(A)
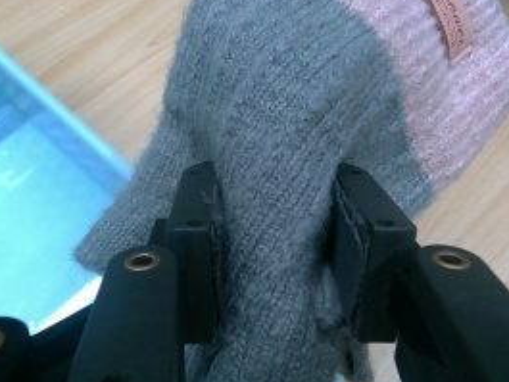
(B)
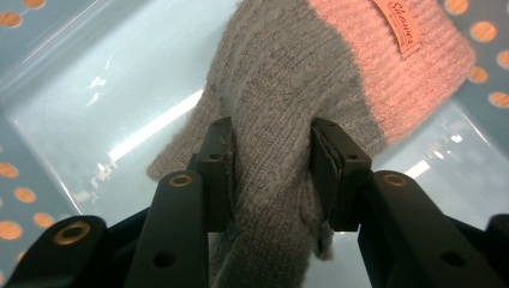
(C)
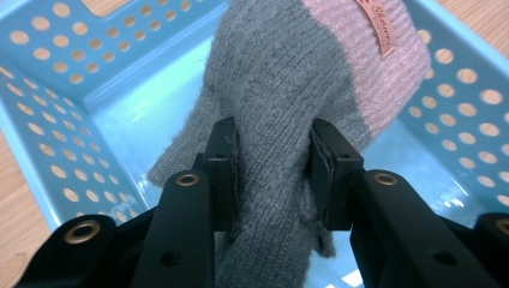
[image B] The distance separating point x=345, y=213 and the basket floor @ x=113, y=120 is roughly 130 mm.
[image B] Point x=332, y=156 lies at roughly 81 mm from the camera.
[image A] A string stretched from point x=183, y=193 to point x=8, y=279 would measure 219 mm.
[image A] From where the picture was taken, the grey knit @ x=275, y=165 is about 87 mm away.
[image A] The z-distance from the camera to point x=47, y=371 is 61 mm.
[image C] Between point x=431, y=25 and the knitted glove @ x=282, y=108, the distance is 107 mm.
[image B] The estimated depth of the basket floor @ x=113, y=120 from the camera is 146 mm.
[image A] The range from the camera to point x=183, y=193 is 88 mm.
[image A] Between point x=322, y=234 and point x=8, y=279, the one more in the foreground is point x=322, y=234.
